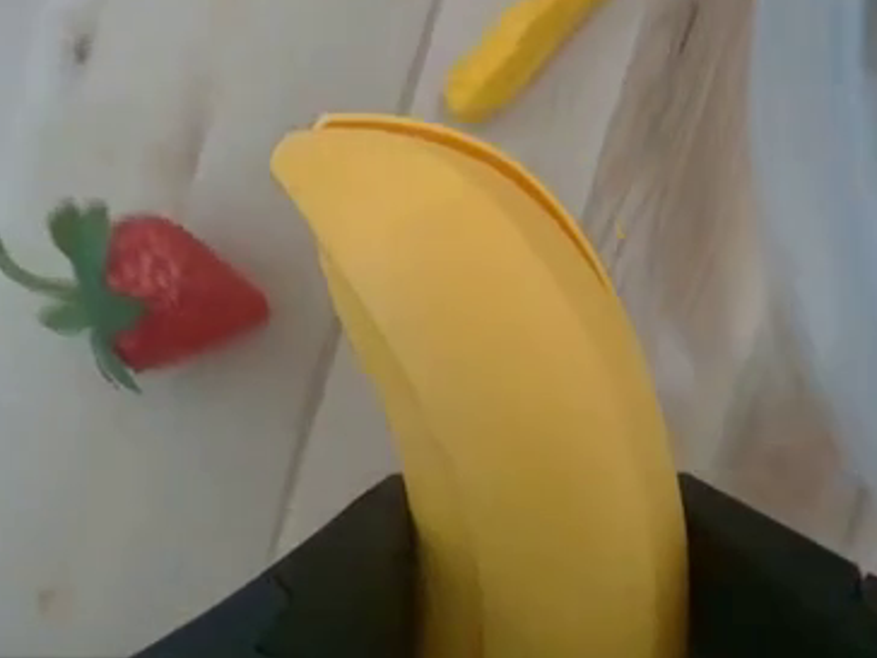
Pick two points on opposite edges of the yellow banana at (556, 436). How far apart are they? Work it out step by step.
Actual size: about 2.9 cm
Endpoints: (404, 471), (658, 414)
Size in the image = sqrt((658 - 404)^2 + (471 - 414)^2) = 260 px
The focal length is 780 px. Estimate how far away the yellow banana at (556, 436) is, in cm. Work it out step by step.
Depth = focal length * actual size / size in the image = 780 * 2.9 / 260 = 8.7 cm
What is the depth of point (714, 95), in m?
0.17
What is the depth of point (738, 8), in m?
0.17
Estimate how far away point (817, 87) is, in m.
0.13
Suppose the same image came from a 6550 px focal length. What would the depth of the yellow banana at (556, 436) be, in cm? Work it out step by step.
Depth = focal length * actual size / size in the image = 6550 * 2.9 / 260 = 73.1 cm
